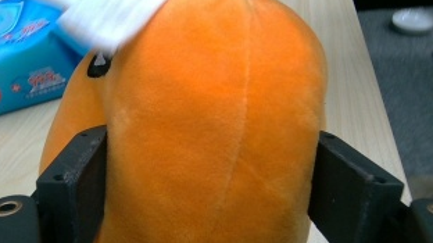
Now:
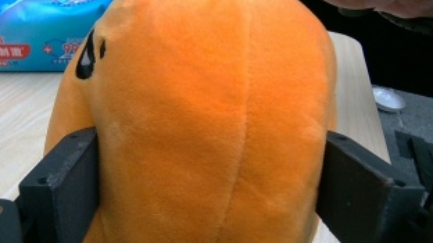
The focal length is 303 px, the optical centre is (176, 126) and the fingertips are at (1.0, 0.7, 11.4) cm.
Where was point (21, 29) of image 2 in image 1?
out of view
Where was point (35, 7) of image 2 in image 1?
out of view
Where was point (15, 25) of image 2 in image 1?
out of view
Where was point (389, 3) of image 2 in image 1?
out of view
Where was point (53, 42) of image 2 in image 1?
[18, 79]
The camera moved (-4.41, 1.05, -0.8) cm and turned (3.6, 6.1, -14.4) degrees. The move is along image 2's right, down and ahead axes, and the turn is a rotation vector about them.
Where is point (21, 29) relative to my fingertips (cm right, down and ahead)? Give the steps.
Match in image 1: out of view, so can't triangulate
Estimated depth: about 23.2 cm
Right of the camera: about -12.0 cm
Down from the camera: about -7.5 cm
From the fingertips = (right, down, depth) - fingertips = (-12.0, -7.5, 23.2) - (1.0, 0.7, 11.4) = (-13.0, -8.2, 11.8) cm
Would closing now pinch that exact spot? no
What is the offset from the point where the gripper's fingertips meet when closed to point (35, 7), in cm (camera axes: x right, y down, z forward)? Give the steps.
Match in image 1: out of view, so can't triangulate
Estimated depth: about 23.1 cm
Right of the camera: about -10.9 cm
Down from the camera: about -9.2 cm
From the fingertips = (right, down, depth) - fingertips = (-10.9, -9.2, 23.1) - (1.0, 0.7, 11.4) = (-11.9, -9.9, 11.7) cm
Would closing now pinch that exact spot? no
